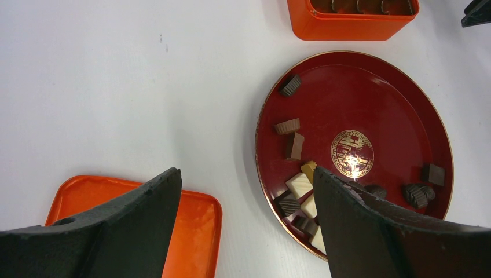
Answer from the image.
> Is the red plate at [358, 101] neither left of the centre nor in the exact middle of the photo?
yes
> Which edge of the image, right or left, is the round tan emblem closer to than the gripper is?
right
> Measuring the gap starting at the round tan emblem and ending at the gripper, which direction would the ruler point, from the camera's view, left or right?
left
